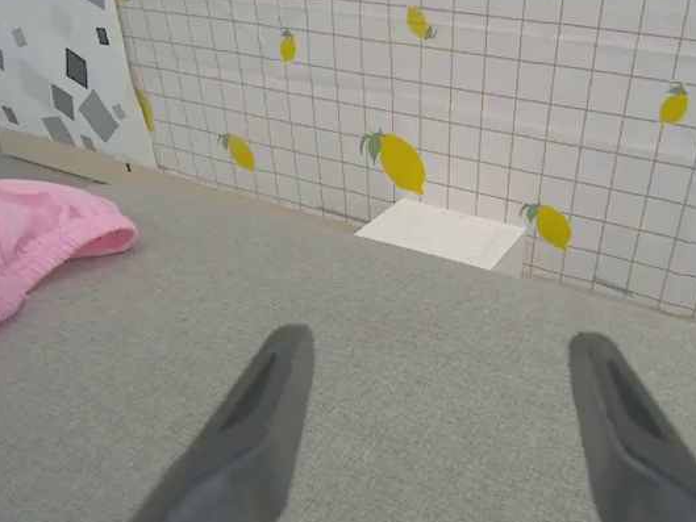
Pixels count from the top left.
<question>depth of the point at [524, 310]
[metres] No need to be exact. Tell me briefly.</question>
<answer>The point at [524, 310] lies at roughly 0.38 m from the camera.</answer>
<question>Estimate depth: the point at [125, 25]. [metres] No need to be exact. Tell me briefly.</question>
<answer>From the viewpoint of this photo, the point at [125, 25] is 1.17 m away.</answer>
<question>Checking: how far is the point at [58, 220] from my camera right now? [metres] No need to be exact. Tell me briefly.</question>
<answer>Relative to the camera, the point at [58, 220] sits at a depth of 0.44 m.</answer>
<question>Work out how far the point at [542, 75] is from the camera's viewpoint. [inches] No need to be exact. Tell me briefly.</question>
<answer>The camera sees the point at [542, 75] at a depth of 31 in.</answer>
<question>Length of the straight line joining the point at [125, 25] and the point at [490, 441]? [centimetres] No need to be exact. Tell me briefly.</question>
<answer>The point at [125, 25] and the point at [490, 441] are 110 cm apart.</answer>
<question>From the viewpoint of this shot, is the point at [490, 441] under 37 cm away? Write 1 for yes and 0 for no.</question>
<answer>1</answer>
